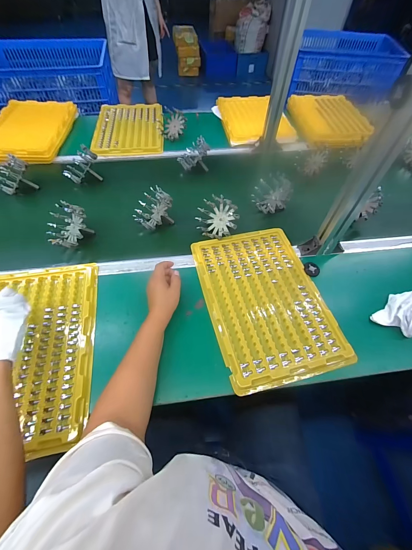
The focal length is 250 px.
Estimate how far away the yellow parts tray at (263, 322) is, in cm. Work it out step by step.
Endpoints: (249, 232), (297, 381)
Actual size ≈ 36.3 cm
Size in the image = √((297 - 249)² + (381 - 232)²) = 157 px
Distance from the camera = focal length · actual size / size in the image = 250 · 36.3 / 157 = 57.8 cm
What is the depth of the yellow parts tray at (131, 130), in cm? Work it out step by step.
Endpoints: (92, 138), (163, 137)
Actual size ≈ 28.5 cm
Size in the image = √((163 - 92)² + (138 - 137)²) = 71 px
Distance from the camera = focal length · actual size / size in the image = 250 · 28.5 / 71 = 100.4 cm
